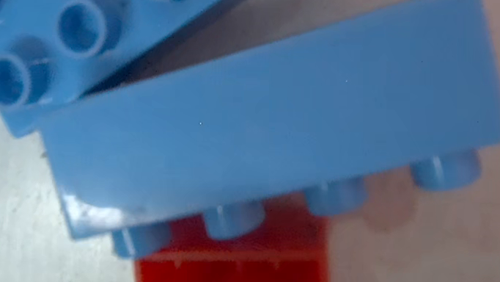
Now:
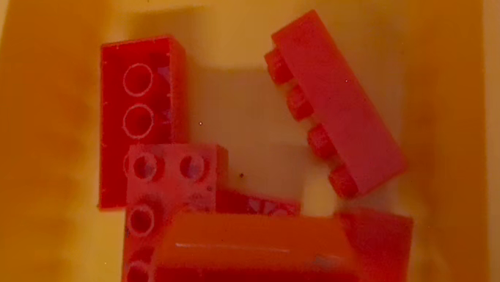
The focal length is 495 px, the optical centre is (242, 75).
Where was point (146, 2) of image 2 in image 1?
out of view
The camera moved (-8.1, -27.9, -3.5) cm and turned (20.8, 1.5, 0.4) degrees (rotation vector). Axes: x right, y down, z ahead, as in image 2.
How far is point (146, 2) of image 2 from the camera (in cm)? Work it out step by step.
Match in image 1: out of view, so can't triangulate
Estimated depth ≈ 23.0 cm
